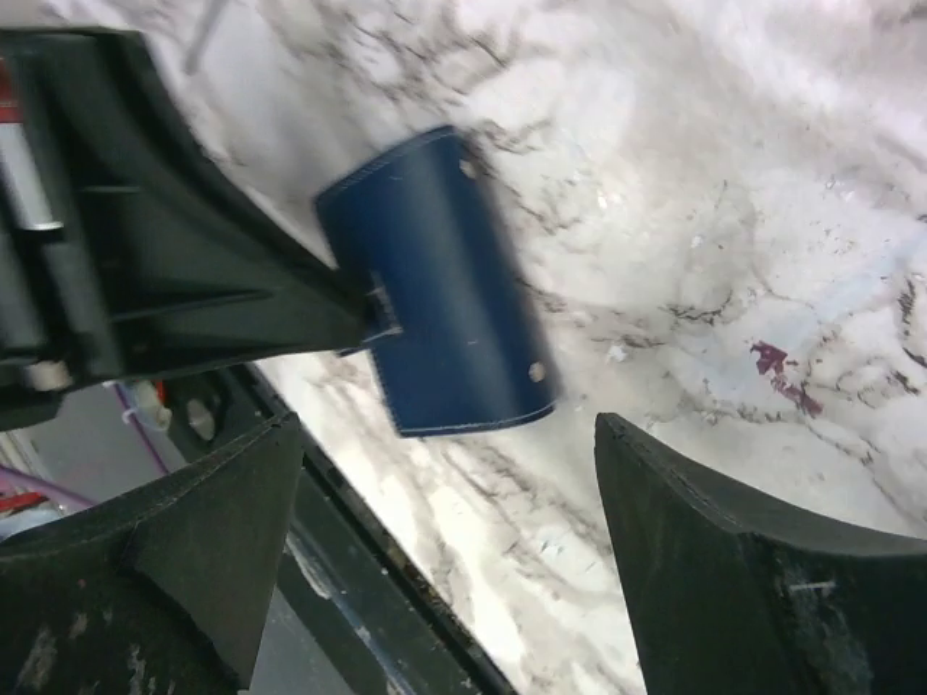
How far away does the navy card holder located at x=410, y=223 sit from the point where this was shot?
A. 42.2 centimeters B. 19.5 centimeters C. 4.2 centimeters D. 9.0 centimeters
B.
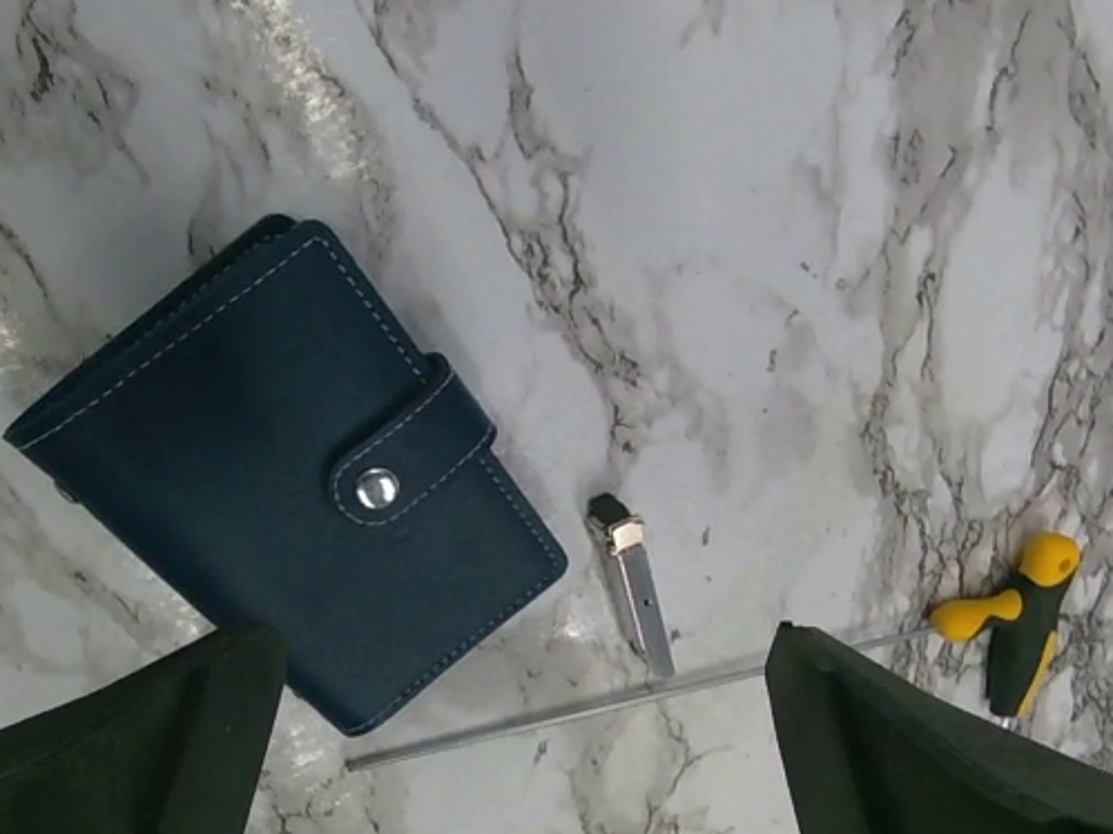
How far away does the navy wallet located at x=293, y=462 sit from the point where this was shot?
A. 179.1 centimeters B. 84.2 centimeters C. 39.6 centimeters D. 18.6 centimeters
D.
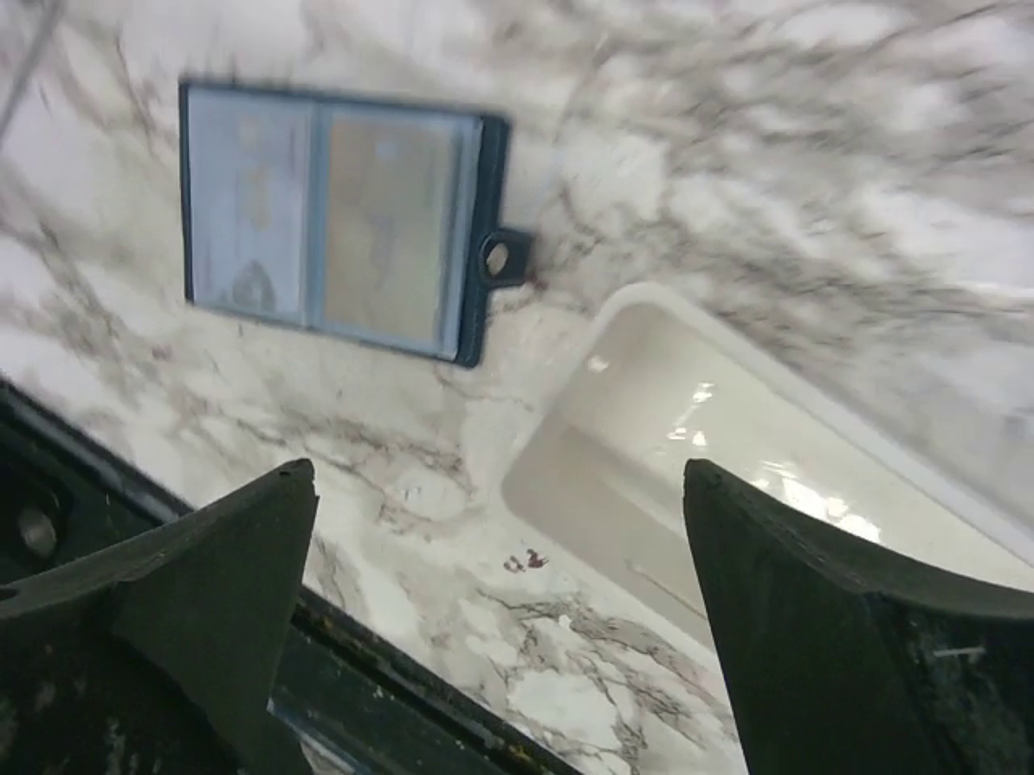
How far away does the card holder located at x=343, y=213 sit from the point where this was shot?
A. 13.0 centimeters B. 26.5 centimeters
B.
